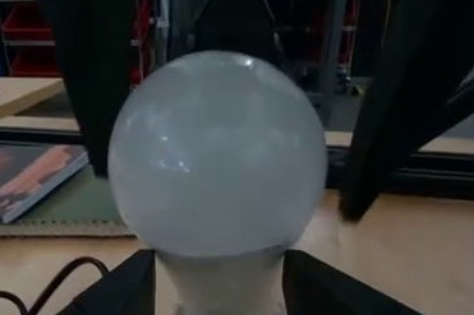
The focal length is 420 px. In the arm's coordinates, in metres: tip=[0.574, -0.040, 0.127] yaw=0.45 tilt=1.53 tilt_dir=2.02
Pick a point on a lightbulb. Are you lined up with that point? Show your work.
Lightbulb: pixel (217, 157)
Where the gripper would land, going straight down: (220, 268)
Offset right in the picture ≈ -0.003 m
Offset up in the picture ≈ -0.011 m, after correcting for the viewing angle (in raw pixels, the point is above the landing spot)
Picture right, in the arm's axes = (cos(yaw), sin(yaw)) = (cos(0.45), sin(0.45)) = (0.900, 0.435)
Picture up, in the arm's axes = (-sin(yaw), cos(yaw)) = (-0.435, 0.900)
Move = offset right × picture right + offset up × picture up = -0.003 × (0.900, 0.435) + (-0.011) × (-0.435, 0.900) = (0.002, -0.011) m
Goal = tip + move = (0.574, -0.040) + (0.002, -0.011) = (0.576, -0.051) m
Distance to move = √(0.002² + (-0.011)²) = 0.011 m
Lined up (within 0.02 m)? 0.011 < 0.02, so yes
